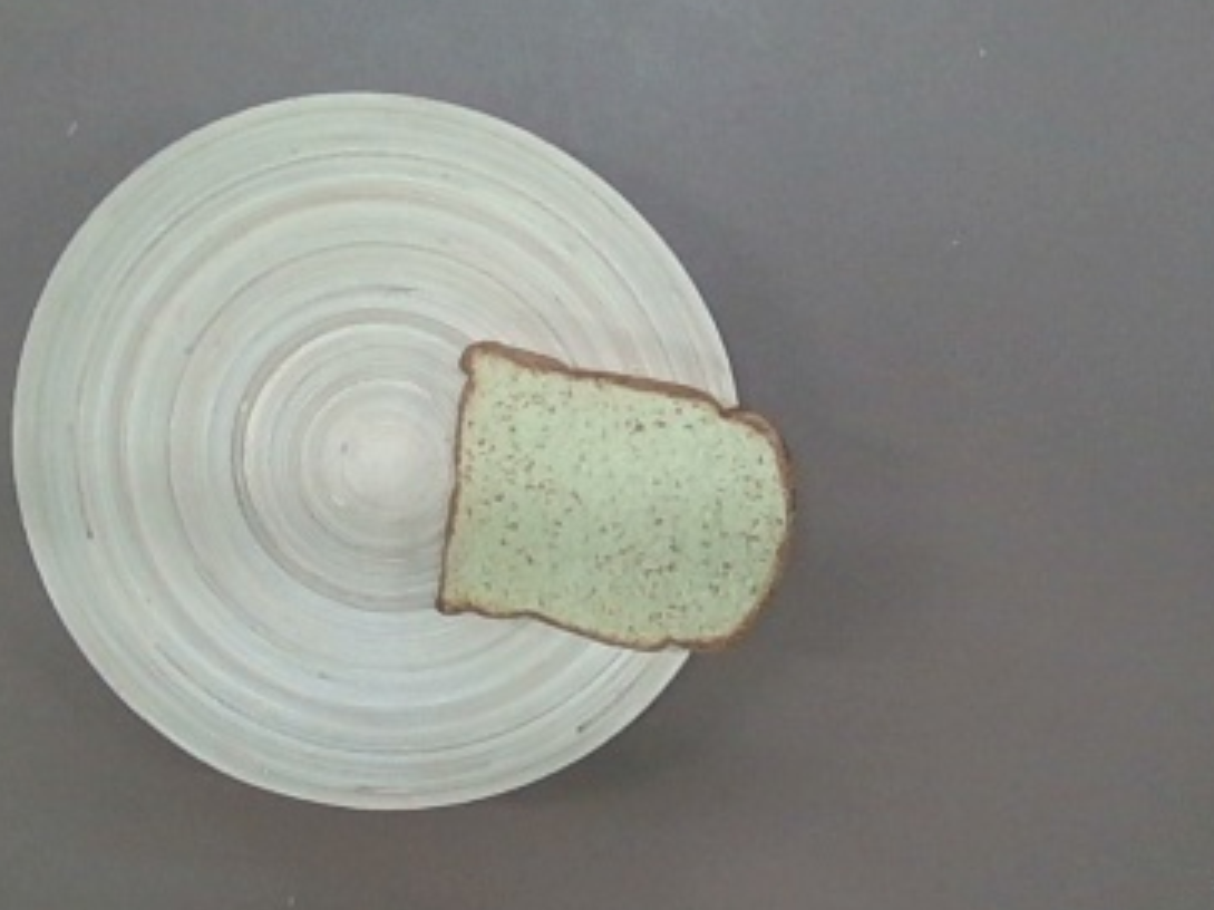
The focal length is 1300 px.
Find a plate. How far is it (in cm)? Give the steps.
Location: (259, 316)
Endpoints: (298, 794), (431, 101)
Apparent size = √((431 - 298)² + (794 - 101)²) = 706 px
Actual size ≈ 29.7 cm
Distance from the camera = focal length × actual size / apparent size = 1300 × 29.7 / 706 = 54.7 cm
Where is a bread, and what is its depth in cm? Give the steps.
Location: (617, 500)
Endpoints: (457, 475), (788, 539)
Apparent size = √((788 - 457)² + (539 - 475)²) = 337 px
Actual size ≈ 14.0 cm
Distance from the camera = focal length × actual size / apparent size = 1300 × 14.0 / 337 = 54.0 cm
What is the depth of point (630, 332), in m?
0.53
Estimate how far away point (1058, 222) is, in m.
0.55
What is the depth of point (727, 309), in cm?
55.6
